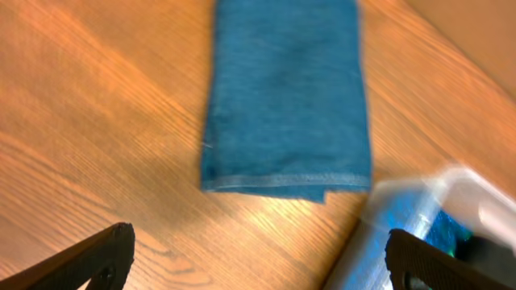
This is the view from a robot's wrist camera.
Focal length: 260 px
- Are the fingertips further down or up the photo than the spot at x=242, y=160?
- Down
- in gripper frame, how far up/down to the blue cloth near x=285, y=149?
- 72mm down
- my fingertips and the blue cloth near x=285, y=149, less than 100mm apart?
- No
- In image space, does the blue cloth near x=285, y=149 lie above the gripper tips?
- Yes
